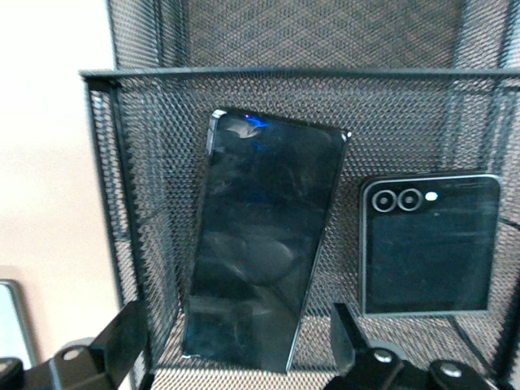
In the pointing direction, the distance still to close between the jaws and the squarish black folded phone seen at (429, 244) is 10 millimeters.
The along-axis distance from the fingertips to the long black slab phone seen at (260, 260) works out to 20 millimeters.
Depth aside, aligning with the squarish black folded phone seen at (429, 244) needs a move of 102 millimeters to the right and 32 millimeters up.
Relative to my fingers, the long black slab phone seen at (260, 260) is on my right.
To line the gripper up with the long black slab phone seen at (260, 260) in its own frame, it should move 10 millimeters to the right and 21 millimeters up.
